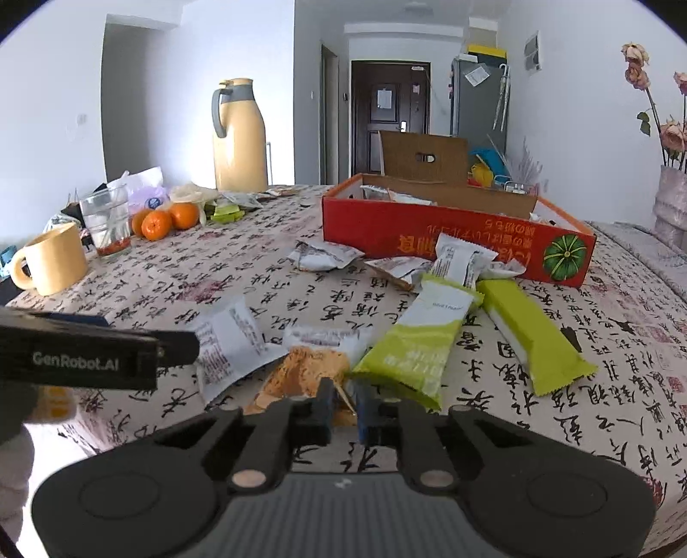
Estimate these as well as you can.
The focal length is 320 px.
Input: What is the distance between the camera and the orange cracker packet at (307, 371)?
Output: 14.9 centimeters
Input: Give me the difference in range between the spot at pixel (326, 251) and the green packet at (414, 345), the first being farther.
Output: 13.6 centimeters
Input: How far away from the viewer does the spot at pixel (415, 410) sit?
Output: 9.0 centimeters
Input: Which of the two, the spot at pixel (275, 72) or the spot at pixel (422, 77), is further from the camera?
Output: The spot at pixel (422, 77)
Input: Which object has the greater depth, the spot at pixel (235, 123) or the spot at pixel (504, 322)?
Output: The spot at pixel (235, 123)
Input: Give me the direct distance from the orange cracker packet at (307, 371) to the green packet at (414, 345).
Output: 7.5 centimeters
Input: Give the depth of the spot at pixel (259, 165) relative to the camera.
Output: 72.0 centimeters
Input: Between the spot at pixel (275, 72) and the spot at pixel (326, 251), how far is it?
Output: 291.7 centimeters
